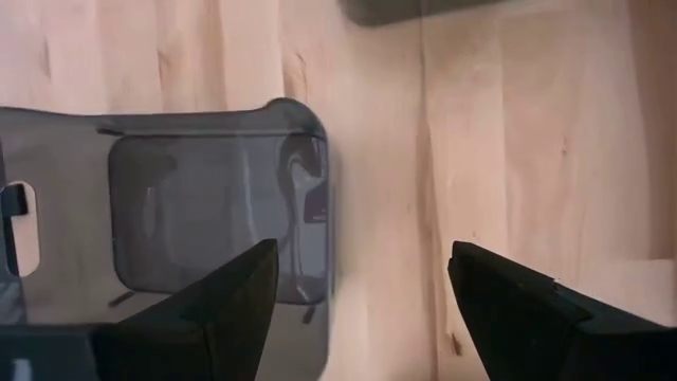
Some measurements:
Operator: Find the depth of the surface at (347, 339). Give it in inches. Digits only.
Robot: 9.6
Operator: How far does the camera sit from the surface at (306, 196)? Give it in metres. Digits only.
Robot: 0.234
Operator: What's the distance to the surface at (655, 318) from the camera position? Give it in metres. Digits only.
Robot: 0.200
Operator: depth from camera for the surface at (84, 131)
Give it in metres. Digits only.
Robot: 0.229
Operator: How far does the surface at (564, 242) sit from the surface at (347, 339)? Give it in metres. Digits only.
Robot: 0.156
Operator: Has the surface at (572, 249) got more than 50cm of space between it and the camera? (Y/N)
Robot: N.
